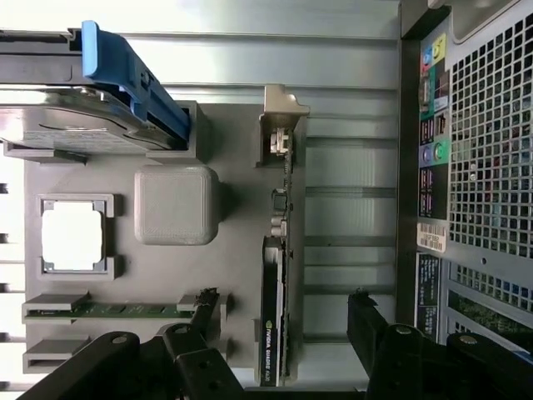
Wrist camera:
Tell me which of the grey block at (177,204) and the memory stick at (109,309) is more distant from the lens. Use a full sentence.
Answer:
Of the grey block at (177,204) and the memory stick at (109,309), the more distant from the viewpoint is the memory stick.
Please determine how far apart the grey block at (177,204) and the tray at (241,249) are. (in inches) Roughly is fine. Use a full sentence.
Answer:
The grey block at (177,204) and the tray at (241,249) sit about 6 inches from each other.
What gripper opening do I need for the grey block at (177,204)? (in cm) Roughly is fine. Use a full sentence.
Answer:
From the image, the width of the grey block at (177,204) is estimated at 3 centimeters.
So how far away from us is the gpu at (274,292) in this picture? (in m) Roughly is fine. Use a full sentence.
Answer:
From the lens, the gpu at (274,292) is about 0.18 meters away.
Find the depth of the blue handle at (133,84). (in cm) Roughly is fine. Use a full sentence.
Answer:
The depth of the blue handle at (133,84) is 11 centimeters.
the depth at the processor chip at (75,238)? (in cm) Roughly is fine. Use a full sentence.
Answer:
The range from the camera to the processor chip at (75,238) is 24 centimeters.
